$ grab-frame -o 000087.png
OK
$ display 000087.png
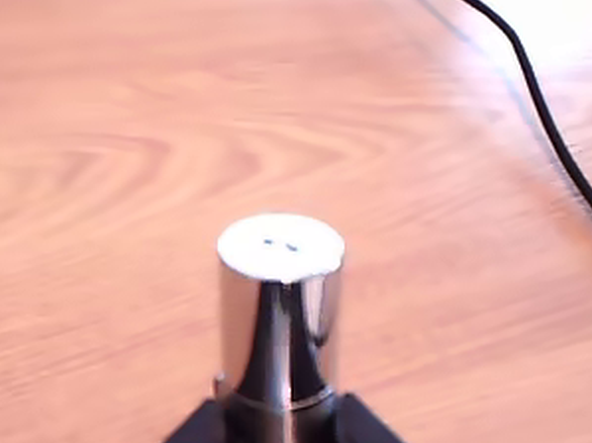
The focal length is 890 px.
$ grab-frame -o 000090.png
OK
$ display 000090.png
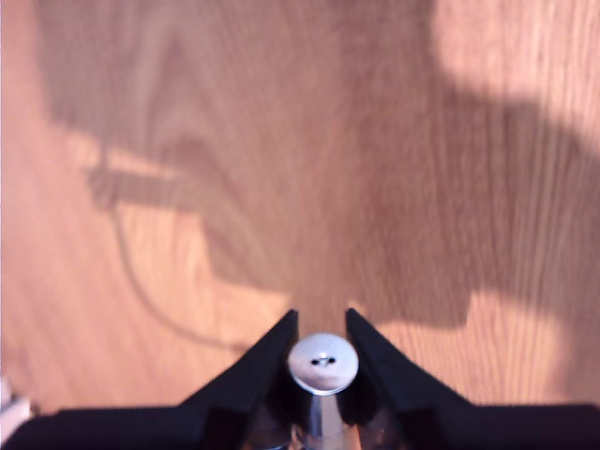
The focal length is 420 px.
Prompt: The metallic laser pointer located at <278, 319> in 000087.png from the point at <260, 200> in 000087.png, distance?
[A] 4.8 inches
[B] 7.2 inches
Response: B

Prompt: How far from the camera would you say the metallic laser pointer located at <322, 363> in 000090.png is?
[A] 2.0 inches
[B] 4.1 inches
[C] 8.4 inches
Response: B

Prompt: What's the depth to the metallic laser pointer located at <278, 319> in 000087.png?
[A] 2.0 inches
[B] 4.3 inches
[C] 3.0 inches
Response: B

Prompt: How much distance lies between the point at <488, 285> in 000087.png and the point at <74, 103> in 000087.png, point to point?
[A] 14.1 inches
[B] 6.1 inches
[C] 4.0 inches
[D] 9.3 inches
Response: B

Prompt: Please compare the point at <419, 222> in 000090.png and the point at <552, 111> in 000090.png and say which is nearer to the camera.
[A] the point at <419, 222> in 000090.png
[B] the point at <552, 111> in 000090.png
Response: B

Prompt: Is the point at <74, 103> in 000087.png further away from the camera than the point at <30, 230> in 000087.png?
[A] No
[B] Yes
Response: B

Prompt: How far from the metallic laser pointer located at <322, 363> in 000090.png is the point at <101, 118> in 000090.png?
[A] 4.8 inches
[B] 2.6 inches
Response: A

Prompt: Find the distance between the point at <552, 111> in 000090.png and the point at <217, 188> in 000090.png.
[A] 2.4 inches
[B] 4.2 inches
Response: B

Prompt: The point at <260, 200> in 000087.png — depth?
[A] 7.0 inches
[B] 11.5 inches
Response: B

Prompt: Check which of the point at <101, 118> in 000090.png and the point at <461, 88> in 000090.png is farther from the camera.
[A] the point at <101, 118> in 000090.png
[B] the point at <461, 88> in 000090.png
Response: A

